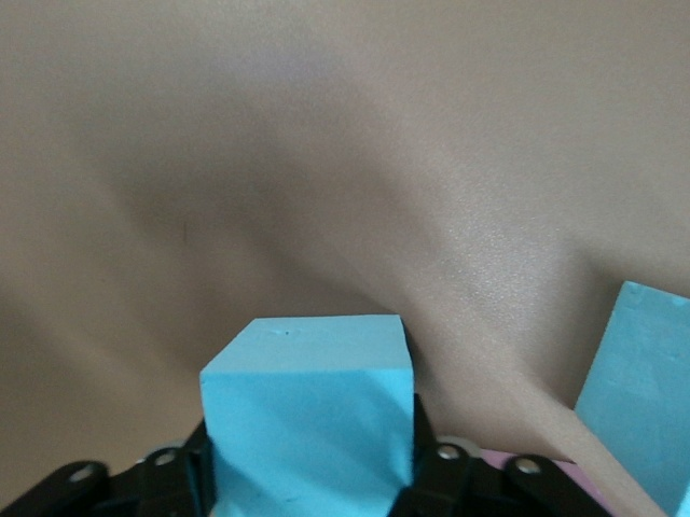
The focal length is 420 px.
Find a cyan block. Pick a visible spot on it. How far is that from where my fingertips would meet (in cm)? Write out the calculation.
Where the fingertips would meet: at (320, 411), depth ~ 16.4 cm
Cyan block: at (307, 397), depth ~ 11.8 cm
Ahead = object depth - fingertip depth = 11.8 - 16.4 = -4.6 cm
Right of the fingertips ~ 0.0 cm
Down from the fingertips ~ -2.1 cm
Total distance = sqrt(ahead**2 + right**2 + down**2) = sqrt((-4.6)**2 + 0.0**2 + (-2.1)**2) = 5.1 cm
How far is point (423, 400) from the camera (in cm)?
17.5
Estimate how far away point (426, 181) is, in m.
0.165
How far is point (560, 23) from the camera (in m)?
0.154
